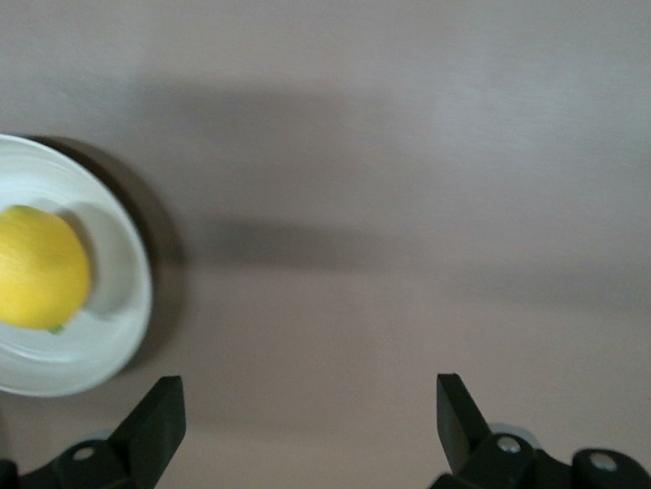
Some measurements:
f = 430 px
Lateral shift needed to align the end effector with the lemon at 30,269 (millimeters)? Just the number. Positive means right. Answer: -183
which way in the cam pic up or down so the jaws face the lemon at 30,269 Answer: up
How far does the arm still need to advance before the fingertips are even with the lemon at 30,269 (millimeters)? Just the number. Answer: 109
